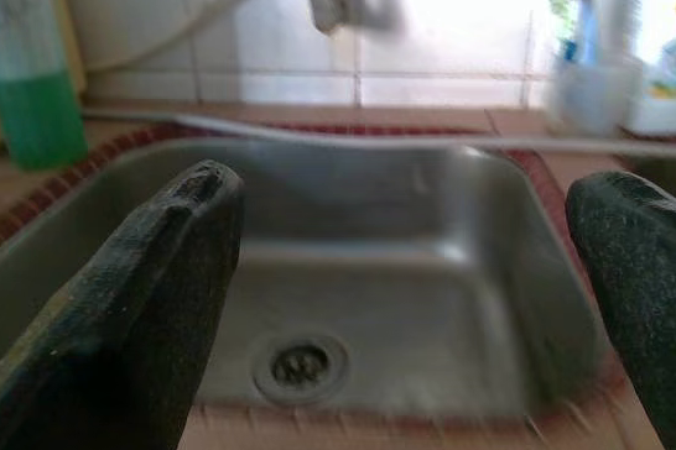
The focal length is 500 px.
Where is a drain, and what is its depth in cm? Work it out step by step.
Pixel: (297, 371)
Opposite edges: (254, 370), (346, 370)
Size in pixels = 346 − 254 = 92 px
Real size ≈ 7.8 cm
Distance from the camera = focal length × real size ÷ size in pixels = 500 × 7.8 ÷ 92 = 42.4 cm
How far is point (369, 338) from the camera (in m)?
0.454
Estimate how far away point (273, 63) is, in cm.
55.1
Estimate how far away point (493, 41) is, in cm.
53.3
